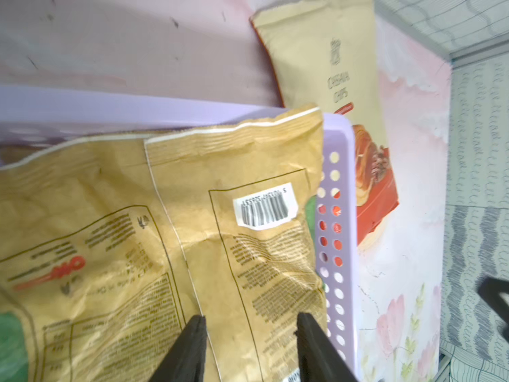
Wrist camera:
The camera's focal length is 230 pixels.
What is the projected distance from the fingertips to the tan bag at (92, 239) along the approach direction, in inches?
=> 1.0 in
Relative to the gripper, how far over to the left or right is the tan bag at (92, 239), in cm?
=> left by 7.5 cm
